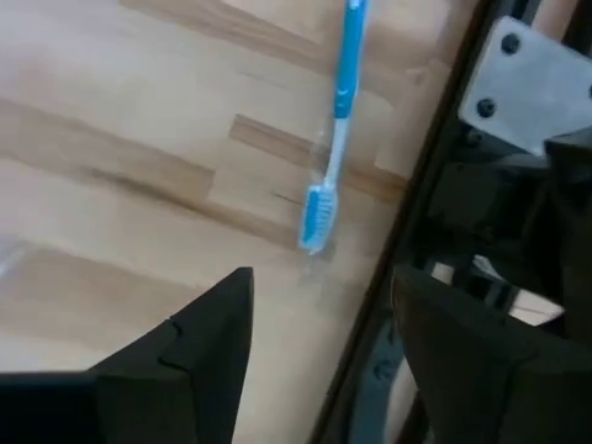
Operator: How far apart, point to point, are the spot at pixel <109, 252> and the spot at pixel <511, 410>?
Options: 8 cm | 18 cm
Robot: 18 cm
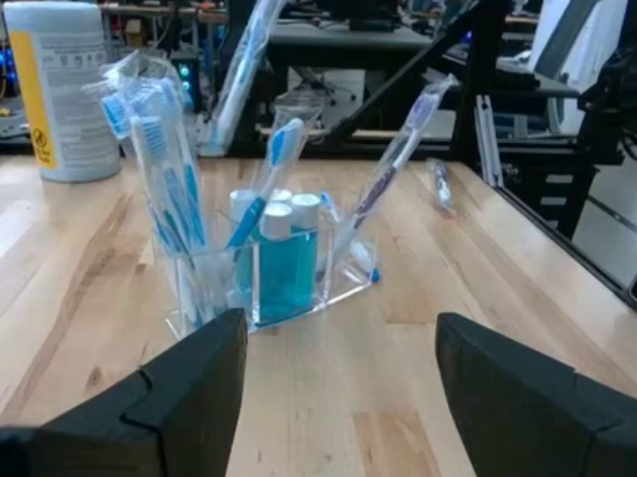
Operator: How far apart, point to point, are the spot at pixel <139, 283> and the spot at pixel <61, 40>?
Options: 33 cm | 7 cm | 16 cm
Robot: 33 cm
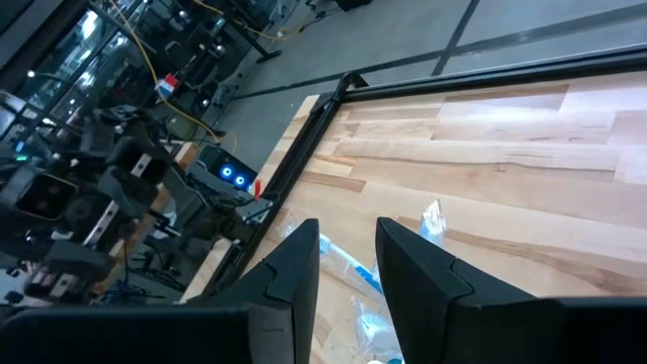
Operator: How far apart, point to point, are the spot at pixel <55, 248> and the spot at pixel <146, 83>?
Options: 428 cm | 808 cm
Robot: 428 cm
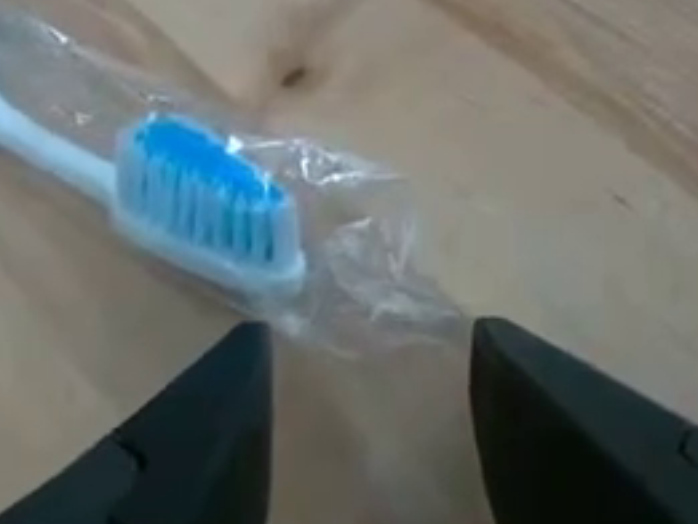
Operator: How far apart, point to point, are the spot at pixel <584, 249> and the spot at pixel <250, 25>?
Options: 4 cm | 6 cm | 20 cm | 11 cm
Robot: 6 cm
